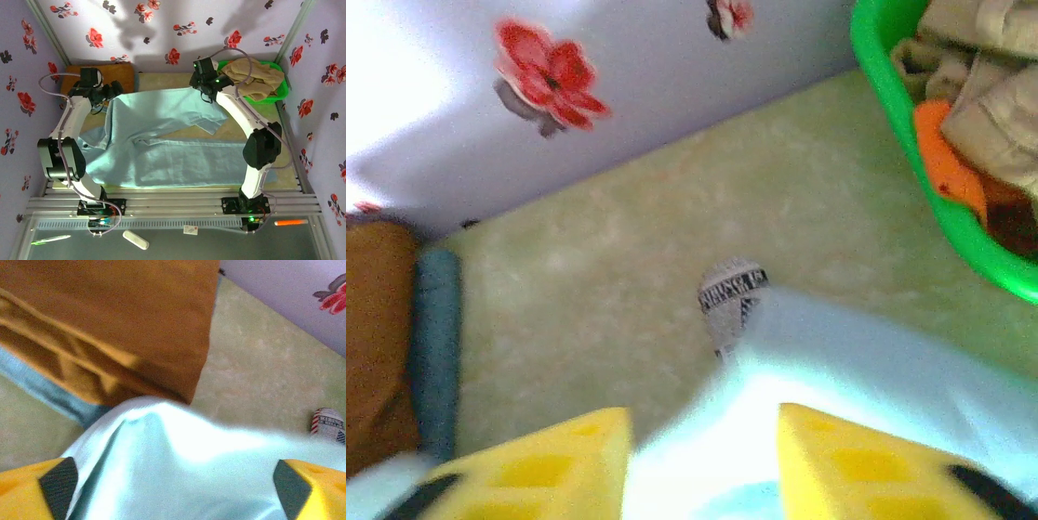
The scene depth at the grey sock seen at x=731, y=293 is 32 cm.
The camera is separated from the green basket seen at x=958, y=229 by 22 cm.
Between the green basket seen at x=958, y=229 and the grey sock seen at x=731, y=293, the distance is 15 cm.
The 3D distance between pixel x=631, y=268 and pixel x=984, y=91 comes to 29 cm.
